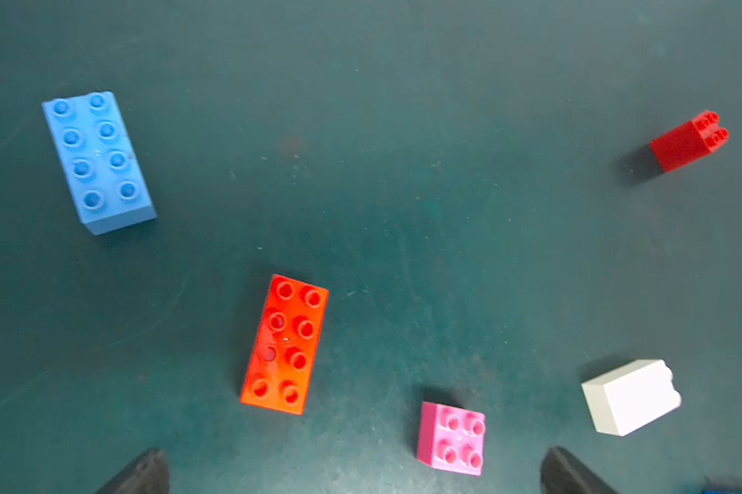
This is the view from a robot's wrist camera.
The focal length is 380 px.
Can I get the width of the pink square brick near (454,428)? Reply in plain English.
My estimate is 1.4 in.
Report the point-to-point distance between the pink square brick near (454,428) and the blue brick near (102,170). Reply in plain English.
~8.8 in
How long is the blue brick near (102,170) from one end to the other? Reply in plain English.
It's 2.7 in long.
